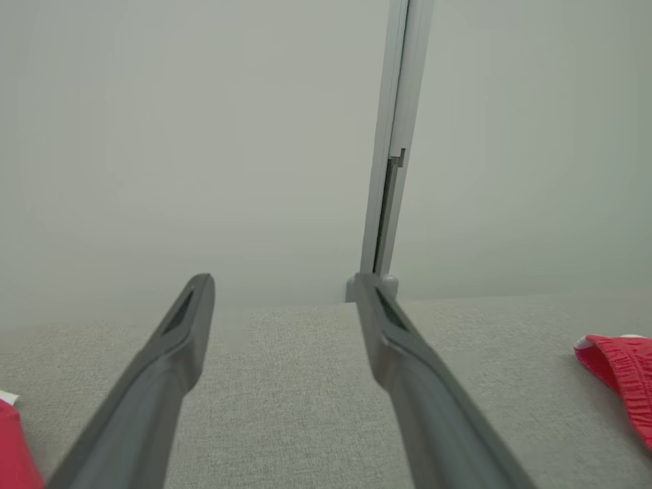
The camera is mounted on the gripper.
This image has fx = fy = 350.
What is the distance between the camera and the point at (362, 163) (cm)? 67.8 cm
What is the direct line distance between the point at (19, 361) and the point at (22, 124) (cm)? 44.1 cm
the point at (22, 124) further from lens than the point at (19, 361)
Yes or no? yes
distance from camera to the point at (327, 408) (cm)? 26.7 cm
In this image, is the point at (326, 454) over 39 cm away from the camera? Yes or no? no
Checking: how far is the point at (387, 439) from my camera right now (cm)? 24.4 cm
